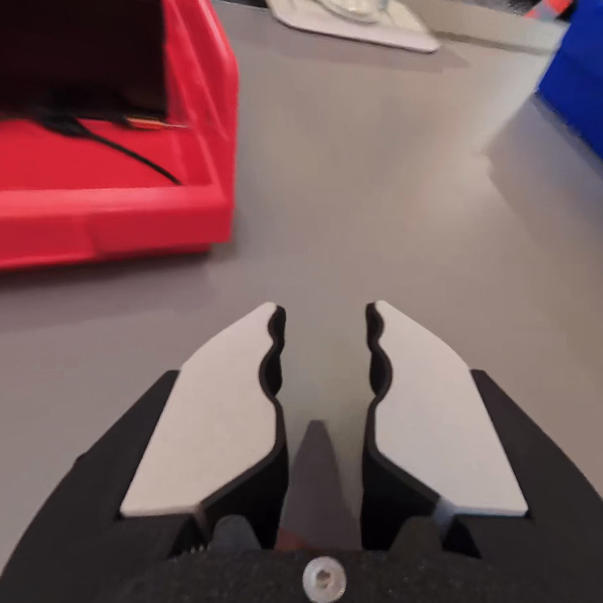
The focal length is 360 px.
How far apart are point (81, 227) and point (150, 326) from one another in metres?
0.054

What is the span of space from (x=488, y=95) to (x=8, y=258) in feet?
1.729

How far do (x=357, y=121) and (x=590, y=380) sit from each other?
0.969ft

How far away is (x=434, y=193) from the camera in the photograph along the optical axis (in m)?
0.307

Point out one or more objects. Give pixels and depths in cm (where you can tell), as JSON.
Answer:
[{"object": "black cable", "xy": [126, 148]}, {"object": "red bin", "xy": [209, 47], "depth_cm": 16.6}]

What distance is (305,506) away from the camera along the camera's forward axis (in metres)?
0.148

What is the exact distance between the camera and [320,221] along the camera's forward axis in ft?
0.852

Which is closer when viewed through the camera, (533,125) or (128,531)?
(128,531)

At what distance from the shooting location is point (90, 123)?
27.1 cm

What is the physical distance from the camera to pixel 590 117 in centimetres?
41.7

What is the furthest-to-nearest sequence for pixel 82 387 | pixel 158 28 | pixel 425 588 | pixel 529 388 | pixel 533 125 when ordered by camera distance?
pixel 533 125
pixel 158 28
pixel 529 388
pixel 82 387
pixel 425 588

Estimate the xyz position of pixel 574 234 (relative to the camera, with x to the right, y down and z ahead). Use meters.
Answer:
(0.252, -0.060, 0.313)

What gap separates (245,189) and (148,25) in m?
0.106

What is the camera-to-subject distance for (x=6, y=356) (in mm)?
168

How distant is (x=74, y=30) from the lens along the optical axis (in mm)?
234

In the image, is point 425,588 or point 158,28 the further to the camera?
point 158,28

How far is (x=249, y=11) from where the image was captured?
1.487 ft

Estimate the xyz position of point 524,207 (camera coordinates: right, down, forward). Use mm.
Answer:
(208, -86, 323)
